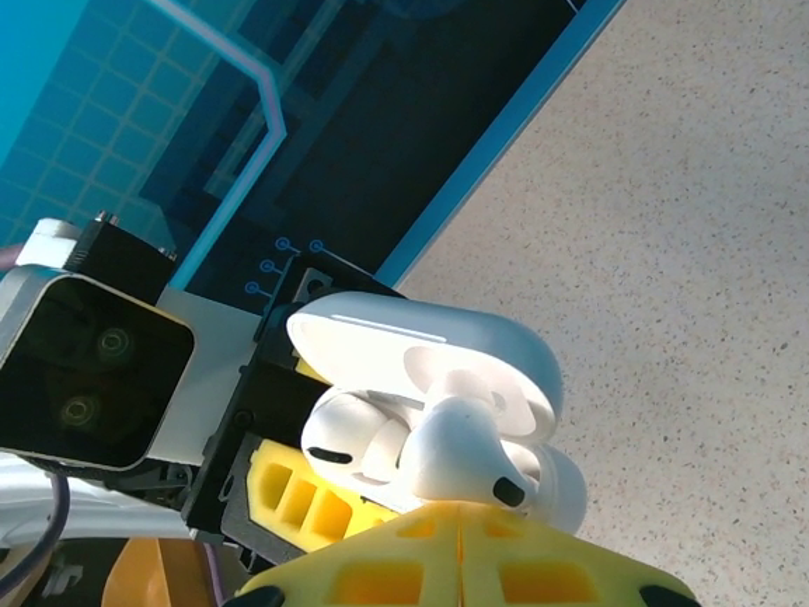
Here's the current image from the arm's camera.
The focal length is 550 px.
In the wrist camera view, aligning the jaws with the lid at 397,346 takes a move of 0.5 inches left and 0.9 inches up.
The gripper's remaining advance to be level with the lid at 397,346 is 0.9 inches.
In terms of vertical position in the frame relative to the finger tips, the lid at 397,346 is further up.
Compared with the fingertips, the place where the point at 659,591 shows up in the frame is lower.
